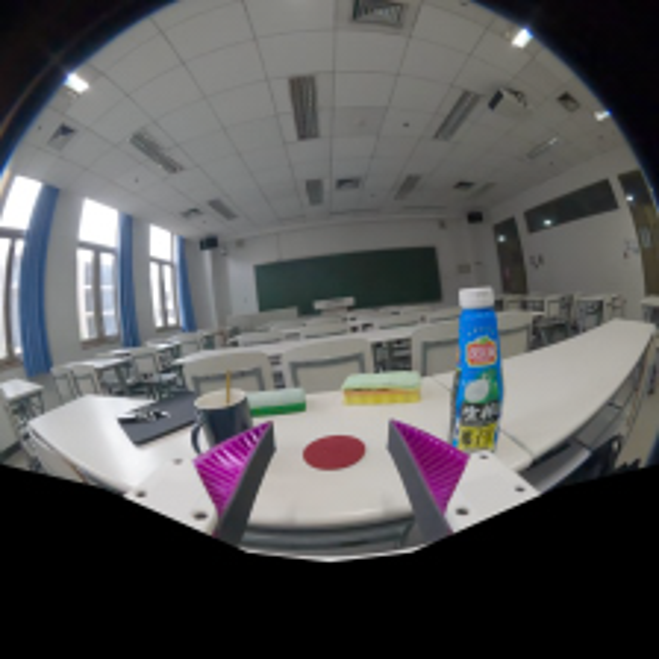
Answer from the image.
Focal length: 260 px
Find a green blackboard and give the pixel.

column 345, row 278

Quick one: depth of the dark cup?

roughly 0.29 m

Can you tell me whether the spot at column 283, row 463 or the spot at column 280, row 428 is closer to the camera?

the spot at column 283, row 463

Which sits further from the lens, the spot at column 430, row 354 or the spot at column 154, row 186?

the spot at column 154, row 186

